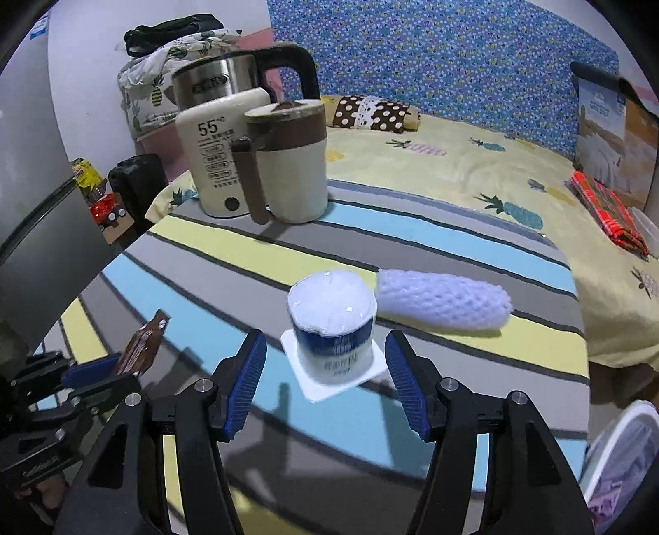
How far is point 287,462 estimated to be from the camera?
0.122 m

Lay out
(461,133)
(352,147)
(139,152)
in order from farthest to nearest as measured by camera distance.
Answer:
(139,152), (461,133), (352,147)

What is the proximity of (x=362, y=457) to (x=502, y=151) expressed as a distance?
3.559ft

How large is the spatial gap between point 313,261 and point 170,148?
1068 mm

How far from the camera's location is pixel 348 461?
120mm

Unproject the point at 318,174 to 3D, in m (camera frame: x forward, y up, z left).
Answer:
(0.266, 0.108, 0.004)

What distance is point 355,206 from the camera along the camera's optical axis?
12.39 inches

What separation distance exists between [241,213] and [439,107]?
1174 mm

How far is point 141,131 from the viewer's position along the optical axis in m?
0.806

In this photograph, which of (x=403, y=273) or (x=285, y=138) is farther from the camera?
(x=285, y=138)

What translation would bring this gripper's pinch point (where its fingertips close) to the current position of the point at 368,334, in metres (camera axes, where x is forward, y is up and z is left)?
(0.008, 0.002, -0.025)

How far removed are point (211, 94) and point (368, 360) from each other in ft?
1.059

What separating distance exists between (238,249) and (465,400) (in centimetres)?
26.0

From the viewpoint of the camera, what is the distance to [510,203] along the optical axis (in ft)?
1.455

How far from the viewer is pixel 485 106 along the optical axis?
0.827 meters

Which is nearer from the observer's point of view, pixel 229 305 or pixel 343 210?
pixel 229 305

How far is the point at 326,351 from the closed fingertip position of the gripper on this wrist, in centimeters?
0.5

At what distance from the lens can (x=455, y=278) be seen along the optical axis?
0.172 m

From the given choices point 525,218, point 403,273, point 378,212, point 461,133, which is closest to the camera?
point 403,273

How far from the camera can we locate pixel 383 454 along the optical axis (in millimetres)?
121

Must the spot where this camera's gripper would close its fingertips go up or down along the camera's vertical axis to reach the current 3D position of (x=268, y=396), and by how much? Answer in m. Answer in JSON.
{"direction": "down", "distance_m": 0.047}

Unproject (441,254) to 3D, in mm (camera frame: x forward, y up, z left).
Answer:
(239, 19, -122)

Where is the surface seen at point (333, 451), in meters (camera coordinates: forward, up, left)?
(0.126, -0.108, -0.007)

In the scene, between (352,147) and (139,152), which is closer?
(352,147)

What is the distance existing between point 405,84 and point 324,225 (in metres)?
1.153

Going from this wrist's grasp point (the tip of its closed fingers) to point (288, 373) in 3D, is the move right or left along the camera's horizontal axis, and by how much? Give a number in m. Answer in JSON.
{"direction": "left", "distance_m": 0.024}

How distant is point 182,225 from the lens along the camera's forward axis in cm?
33.0
